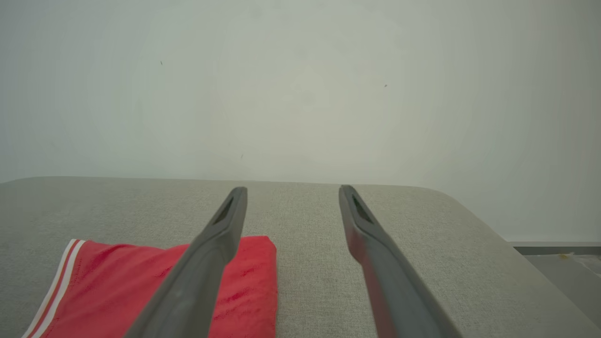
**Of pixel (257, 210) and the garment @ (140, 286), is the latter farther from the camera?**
No

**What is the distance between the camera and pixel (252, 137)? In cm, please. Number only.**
64.4

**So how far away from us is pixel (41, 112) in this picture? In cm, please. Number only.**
62.4

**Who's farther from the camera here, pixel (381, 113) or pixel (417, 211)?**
pixel (381, 113)

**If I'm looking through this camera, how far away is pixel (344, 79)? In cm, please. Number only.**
58.6

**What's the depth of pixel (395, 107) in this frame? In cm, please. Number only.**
61.2

